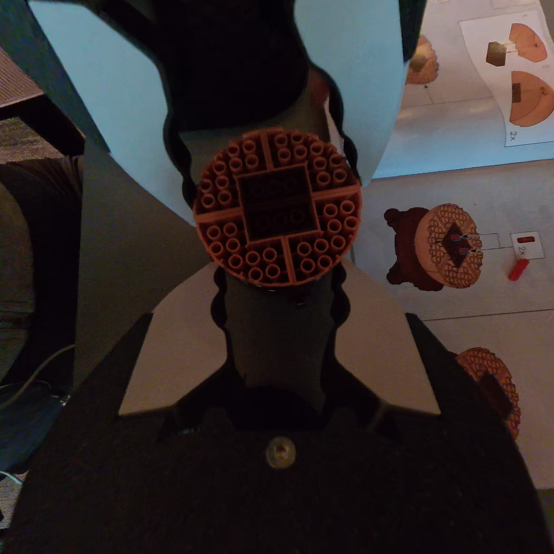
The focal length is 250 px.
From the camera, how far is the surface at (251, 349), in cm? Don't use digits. sixteen centimetres
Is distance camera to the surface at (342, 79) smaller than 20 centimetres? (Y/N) Y
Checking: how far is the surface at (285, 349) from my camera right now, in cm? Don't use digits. sixteen centimetres
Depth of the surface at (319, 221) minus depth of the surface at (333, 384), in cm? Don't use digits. five centimetres
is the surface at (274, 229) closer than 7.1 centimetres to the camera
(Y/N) N
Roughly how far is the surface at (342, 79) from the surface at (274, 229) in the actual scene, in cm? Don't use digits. six centimetres
